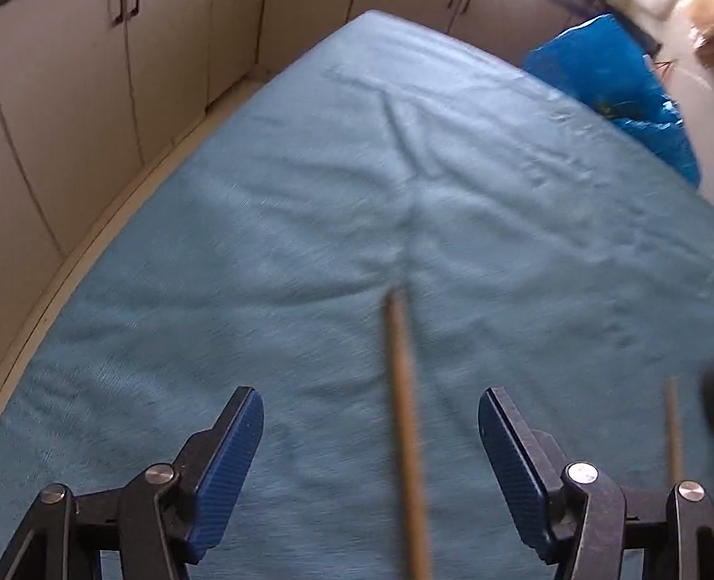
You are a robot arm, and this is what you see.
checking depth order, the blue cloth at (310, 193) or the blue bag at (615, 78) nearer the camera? The blue cloth.
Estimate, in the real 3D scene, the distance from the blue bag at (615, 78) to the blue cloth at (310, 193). Approx. 76.6 cm.
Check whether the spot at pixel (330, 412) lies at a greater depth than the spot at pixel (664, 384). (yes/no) No.
